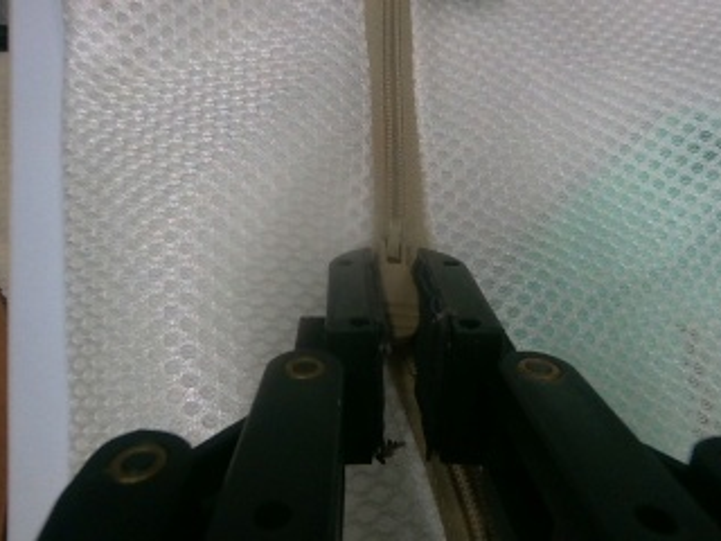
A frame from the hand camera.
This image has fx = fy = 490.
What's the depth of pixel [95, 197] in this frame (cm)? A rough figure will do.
11 cm
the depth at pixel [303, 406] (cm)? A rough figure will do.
6 cm
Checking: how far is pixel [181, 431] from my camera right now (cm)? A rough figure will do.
10 cm
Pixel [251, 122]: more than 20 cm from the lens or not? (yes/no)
no
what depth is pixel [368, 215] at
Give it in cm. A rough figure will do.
10 cm
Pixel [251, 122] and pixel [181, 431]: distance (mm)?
73 mm
